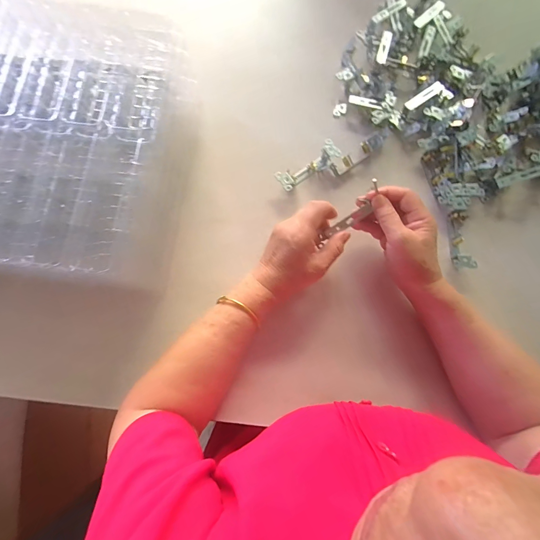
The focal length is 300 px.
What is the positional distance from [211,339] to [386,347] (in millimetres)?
240

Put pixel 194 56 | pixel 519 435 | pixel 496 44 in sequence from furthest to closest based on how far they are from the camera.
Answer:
pixel 496 44 → pixel 194 56 → pixel 519 435

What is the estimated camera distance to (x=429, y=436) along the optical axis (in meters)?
0.282

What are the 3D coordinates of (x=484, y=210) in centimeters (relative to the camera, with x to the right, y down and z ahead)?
(33.1, -9.2, 47.1)

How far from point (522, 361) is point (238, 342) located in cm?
33.7

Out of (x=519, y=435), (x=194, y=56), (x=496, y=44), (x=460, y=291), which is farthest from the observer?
(x=496, y=44)

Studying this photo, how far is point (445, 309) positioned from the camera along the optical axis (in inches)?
14.53

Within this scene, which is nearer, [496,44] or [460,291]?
[460,291]

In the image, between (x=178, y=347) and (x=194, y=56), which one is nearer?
(x=178, y=347)

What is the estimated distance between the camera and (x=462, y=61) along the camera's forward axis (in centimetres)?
51.6

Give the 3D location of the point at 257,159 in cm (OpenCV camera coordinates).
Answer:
(-2.1, -18.2, 50.2)

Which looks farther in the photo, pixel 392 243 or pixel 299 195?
pixel 299 195

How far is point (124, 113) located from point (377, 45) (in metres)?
0.416

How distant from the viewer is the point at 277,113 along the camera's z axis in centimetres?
52.8

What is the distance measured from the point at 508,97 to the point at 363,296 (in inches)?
16.16

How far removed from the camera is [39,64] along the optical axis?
1.299 feet

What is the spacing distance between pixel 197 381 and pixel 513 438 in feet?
1.219

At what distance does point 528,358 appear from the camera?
35.9 centimetres

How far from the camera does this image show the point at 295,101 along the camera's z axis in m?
0.530

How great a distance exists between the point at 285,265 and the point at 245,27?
1.599 ft

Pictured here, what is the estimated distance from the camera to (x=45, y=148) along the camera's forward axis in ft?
1.211

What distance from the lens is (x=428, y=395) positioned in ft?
1.295

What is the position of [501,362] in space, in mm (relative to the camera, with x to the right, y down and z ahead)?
(273, 109, 359)
